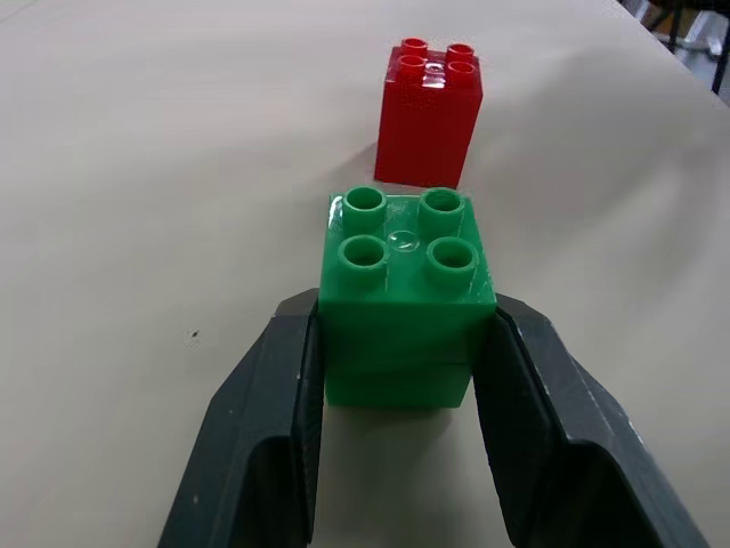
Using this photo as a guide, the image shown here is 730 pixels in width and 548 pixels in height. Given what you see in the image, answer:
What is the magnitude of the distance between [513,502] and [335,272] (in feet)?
0.162

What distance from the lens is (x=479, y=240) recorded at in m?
0.090

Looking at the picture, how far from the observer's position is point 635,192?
7.05 inches

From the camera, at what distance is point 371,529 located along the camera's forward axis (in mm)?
87

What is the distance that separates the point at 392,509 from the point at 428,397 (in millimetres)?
24

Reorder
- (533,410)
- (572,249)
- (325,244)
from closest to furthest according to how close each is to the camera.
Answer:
(533,410), (325,244), (572,249)

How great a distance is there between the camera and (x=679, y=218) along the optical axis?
0.553 feet

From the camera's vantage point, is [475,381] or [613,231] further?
[613,231]

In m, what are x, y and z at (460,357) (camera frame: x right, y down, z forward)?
(0.019, 0.017, 0.091)

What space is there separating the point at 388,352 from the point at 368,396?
0.016m

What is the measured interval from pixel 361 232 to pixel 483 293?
2.8 centimetres

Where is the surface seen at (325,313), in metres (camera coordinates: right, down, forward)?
(-0.007, 0.007, 0.083)

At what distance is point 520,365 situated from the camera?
0.230 feet

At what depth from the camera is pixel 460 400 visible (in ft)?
0.318

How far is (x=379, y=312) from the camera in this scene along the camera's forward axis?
0.266ft

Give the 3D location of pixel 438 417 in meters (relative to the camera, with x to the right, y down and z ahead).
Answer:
(0.017, 0.032, 0.102)

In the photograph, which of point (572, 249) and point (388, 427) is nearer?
point (388, 427)

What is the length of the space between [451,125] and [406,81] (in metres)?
0.022

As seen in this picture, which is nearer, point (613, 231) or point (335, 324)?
point (335, 324)

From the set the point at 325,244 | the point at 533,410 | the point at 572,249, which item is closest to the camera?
the point at 533,410

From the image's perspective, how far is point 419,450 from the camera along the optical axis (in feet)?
0.319

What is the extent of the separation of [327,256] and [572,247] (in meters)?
0.103

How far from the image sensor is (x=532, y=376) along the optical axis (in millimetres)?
68
